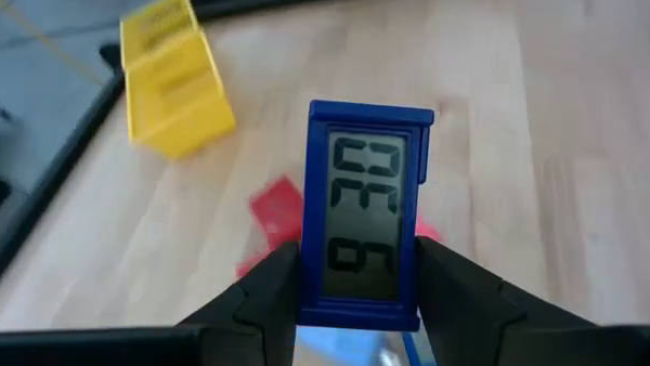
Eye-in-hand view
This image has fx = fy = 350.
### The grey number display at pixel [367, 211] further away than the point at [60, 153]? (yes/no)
no

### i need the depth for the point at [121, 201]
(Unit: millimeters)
The camera is 400 millimeters from the point at [121, 201].

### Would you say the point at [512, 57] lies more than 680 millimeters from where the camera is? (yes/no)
no

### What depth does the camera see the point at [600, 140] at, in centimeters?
It's about 27.3 centimeters away.

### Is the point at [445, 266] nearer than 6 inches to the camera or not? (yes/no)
yes

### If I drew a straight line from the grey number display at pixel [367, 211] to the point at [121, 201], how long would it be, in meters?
Around 0.393 meters, point to point.

